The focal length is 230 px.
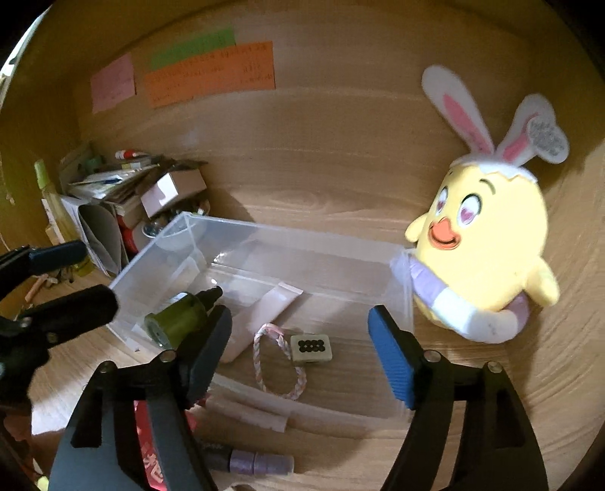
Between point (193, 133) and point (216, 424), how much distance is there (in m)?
0.354

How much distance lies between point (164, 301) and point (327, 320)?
7.42 inches

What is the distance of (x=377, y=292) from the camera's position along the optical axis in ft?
0.835

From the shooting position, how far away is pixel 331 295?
260mm

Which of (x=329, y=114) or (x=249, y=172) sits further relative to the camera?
(x=249, y=172)

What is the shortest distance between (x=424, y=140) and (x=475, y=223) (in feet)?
0.433

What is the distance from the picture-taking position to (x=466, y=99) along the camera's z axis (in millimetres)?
151

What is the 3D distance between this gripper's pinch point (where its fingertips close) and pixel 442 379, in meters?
0.086

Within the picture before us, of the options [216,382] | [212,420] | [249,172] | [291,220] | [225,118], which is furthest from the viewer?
[291,220]

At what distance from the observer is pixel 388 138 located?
235 millimetres

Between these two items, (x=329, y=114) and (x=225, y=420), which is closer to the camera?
(x=225, y=420)

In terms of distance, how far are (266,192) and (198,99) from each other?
0.558ft

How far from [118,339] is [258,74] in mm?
361

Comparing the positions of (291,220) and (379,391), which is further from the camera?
(291,220)

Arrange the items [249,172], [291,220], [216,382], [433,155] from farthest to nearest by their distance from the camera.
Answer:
1. [291,220]
2. [249,172]
3. [433,155]
4. [216,382]

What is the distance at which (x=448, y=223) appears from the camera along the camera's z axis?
0.176 metres

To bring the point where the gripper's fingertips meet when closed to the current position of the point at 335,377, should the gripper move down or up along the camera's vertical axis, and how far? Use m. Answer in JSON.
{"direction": "down", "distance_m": 0.077}

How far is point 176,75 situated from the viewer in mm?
224

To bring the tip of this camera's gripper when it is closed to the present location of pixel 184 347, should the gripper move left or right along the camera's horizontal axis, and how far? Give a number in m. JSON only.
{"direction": "left", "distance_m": 0.045}

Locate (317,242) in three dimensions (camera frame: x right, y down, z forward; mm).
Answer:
(19, -9, 233)

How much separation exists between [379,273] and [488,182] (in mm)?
147

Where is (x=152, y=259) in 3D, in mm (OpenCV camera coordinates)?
(-158, 9, 219)

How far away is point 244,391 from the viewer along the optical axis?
11.4cm

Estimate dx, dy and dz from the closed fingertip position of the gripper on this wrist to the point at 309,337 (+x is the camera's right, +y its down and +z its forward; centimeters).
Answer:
(0.9, 4.0, 7.0)

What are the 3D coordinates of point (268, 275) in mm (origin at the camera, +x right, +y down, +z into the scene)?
(-36, 30, 284)

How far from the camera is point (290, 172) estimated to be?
0.967 feet

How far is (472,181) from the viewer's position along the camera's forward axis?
0.499ft
